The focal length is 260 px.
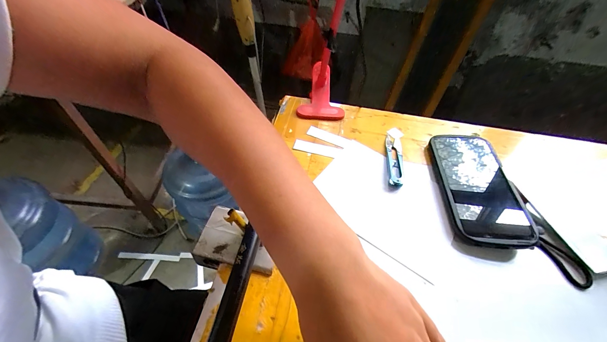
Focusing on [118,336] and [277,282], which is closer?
[277,282]

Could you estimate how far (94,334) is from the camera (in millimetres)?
295

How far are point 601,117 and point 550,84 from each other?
32.2 cm

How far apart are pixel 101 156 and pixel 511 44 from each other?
157.4 centimetres

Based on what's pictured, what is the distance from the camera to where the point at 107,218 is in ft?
3.528

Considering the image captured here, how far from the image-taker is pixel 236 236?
0.871 feet

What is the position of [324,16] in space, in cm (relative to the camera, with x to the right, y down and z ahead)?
(10.2, -75.8, 128.3)

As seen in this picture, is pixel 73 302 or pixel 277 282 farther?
pixel 73 302

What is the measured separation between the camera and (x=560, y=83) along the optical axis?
1192mm

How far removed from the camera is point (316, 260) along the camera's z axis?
0.486 ft

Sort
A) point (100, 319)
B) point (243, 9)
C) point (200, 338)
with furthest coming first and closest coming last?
point (243, 9) > point (100, 319) > point (200, 338)

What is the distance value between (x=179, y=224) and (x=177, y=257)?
0.139 m

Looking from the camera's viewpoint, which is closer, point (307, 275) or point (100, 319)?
point (307, 275)

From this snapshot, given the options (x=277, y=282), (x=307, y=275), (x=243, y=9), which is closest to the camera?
(x=307, y=275)

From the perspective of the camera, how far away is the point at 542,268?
0.269 m

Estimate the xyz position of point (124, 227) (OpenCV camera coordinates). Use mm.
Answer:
(-708, 222, 1030)

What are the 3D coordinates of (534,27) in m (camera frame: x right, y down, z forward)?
(0.924, -0.573, 1.044)

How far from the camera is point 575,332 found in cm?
23.1

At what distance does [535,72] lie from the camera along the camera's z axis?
1188 mm

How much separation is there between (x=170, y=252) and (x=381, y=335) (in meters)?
1.006

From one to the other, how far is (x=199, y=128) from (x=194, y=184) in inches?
25.24

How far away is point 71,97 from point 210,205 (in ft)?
2.041

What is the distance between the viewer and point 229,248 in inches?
10.18
